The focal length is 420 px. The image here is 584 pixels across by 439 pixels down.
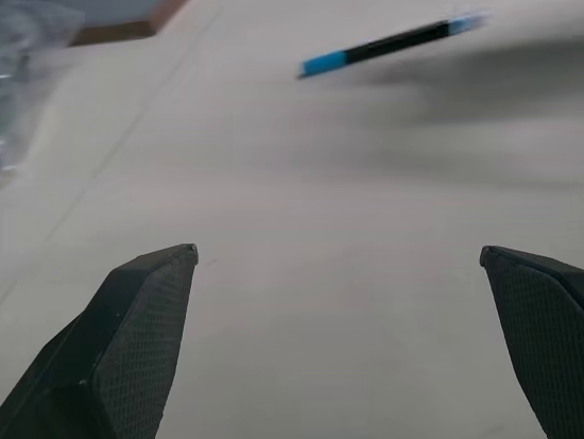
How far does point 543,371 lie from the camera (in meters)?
0.075

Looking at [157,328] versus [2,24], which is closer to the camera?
[157,328]

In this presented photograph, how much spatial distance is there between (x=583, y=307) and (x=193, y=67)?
375mm

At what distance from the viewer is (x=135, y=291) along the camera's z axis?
7.0 cm

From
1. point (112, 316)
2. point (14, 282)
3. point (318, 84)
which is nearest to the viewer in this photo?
point (112, 316)

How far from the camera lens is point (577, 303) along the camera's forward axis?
0.220ft

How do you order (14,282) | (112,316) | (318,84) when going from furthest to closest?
(318,84)
(14,282)
(112,316)

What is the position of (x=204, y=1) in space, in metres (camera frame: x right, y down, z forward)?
(-0.105, -0.262, 0.508)

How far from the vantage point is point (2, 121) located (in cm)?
33.0

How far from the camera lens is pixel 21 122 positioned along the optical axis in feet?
1.141

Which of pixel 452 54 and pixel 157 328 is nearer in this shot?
pixel 157 328

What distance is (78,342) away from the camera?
0.200ft

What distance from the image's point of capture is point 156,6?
1.575ft

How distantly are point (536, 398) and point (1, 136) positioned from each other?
1.236ft

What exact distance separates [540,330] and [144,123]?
12.41 inches

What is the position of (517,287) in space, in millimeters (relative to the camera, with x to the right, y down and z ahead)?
(46, 14, 84)

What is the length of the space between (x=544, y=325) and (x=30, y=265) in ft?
0.866

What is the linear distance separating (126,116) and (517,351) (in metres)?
0.336

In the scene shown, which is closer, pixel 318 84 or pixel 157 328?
pixel 157 328

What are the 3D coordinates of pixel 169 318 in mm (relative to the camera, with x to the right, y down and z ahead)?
(-24, 19, 83)

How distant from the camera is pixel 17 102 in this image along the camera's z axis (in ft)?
1.164

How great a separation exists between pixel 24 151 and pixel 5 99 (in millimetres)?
50

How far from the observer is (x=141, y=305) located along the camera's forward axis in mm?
70
